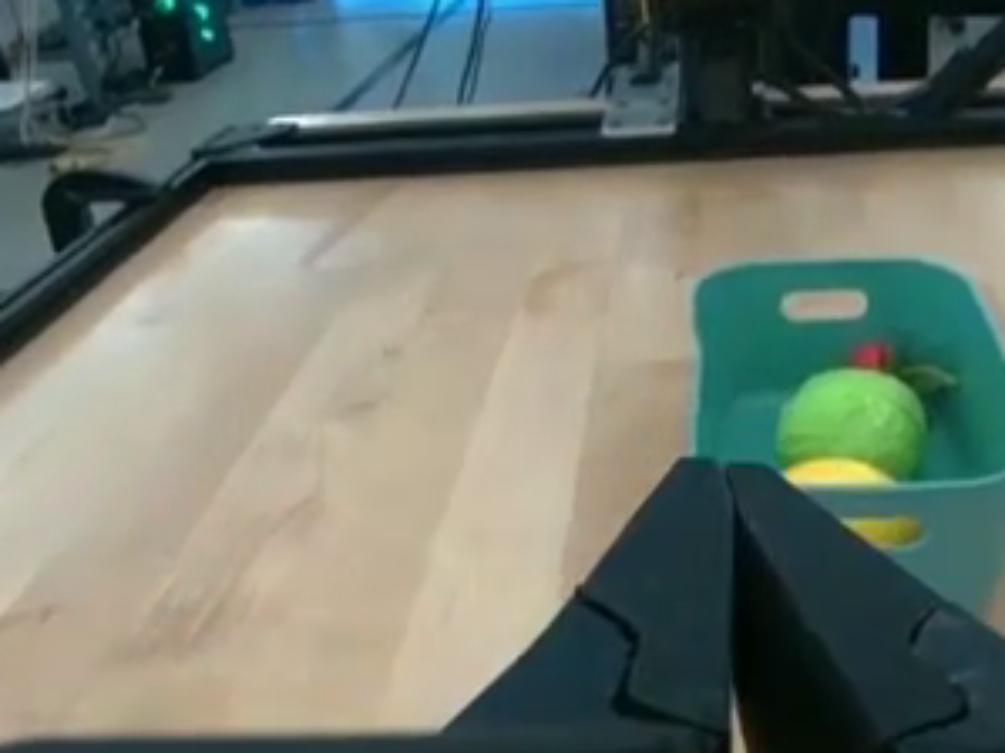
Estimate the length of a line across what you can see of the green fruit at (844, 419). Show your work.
Real size ≈ 4.8 cm
Edges: (786, 413), (926, 429)
Size in pixels = √((926 − 786)² + (429 − 413)²) = 141 px
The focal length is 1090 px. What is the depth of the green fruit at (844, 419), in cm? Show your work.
Distance = focal length × real size ÷ size in pixels = 1090 × 4.8 ÷ 141 = 37.1 cm
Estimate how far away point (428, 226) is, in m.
0.668
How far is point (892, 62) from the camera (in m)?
1.097
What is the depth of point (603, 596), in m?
0.076
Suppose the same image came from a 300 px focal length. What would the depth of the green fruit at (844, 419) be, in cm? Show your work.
Distance = focal length × real size ÷ size in pixels = 300 × 4.8 ÷ 141 = 10.2 cm
